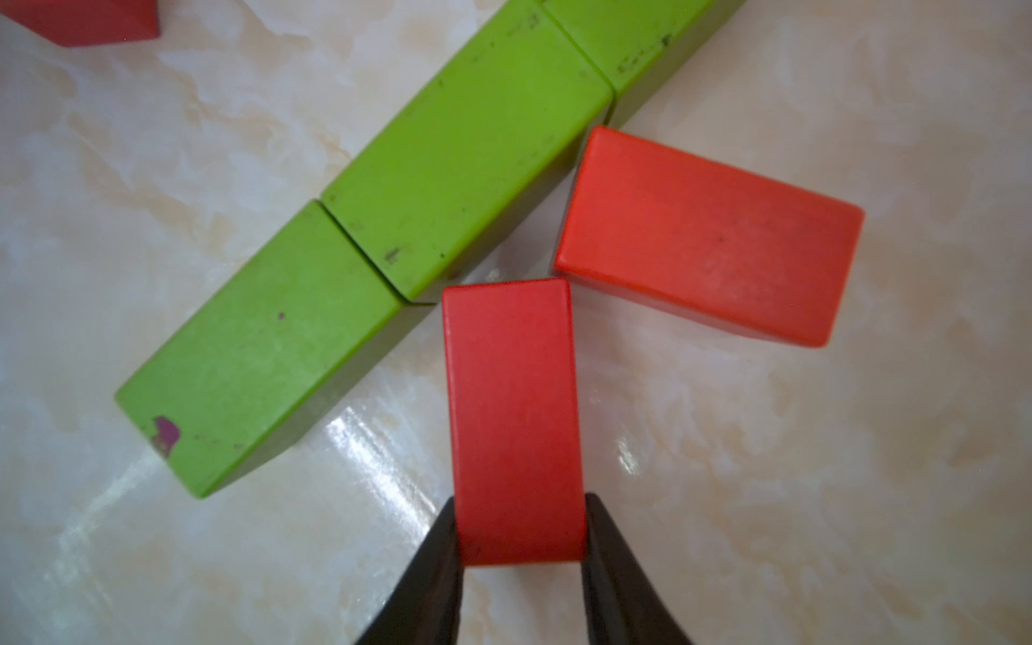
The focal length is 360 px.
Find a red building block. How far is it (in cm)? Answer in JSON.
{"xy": [718, 245], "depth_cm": 7.7}
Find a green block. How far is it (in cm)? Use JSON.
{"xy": [285, 339], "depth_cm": 7.9}
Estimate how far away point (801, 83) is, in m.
0.110
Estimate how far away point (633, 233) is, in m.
0.077
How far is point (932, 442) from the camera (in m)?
0.111
